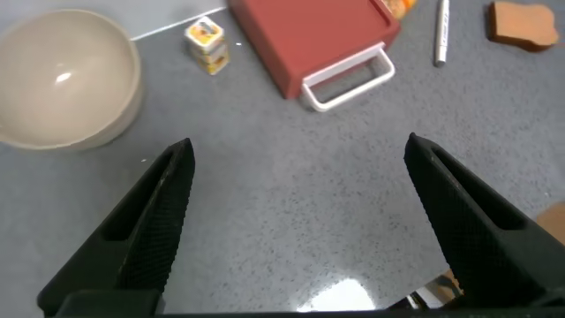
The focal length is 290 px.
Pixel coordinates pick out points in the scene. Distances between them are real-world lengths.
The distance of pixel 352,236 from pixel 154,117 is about 35 cm.
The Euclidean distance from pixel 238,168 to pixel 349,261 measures 21 cm.
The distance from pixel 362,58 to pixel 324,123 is 12 cm.
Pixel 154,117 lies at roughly 45 cm from the camera.
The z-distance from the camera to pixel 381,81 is 45 cm.
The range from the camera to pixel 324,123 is 46 cm.
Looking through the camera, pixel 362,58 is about 45 cm away.
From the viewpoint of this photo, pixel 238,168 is 44 cm away.
